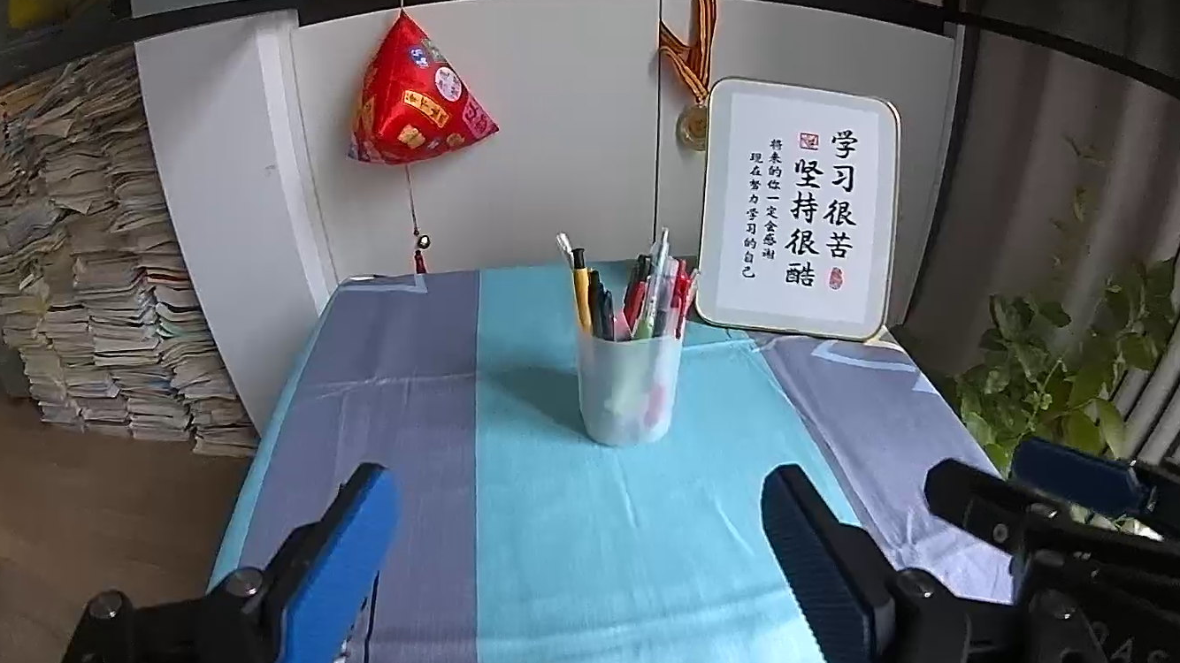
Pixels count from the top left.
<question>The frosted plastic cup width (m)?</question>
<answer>0.068</answer>
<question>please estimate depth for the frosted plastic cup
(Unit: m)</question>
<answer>0.351</answer>
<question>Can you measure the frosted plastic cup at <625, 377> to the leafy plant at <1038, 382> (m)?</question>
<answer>0.545</answer>
